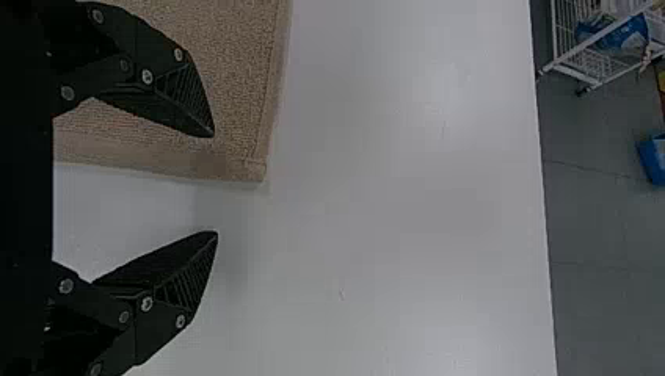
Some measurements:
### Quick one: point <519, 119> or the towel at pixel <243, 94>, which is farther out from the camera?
point <519, 119>

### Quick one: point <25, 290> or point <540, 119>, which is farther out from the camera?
point <540, 119>

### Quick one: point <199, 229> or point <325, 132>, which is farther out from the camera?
point <325, 132>

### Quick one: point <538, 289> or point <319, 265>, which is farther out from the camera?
point <538, 289>

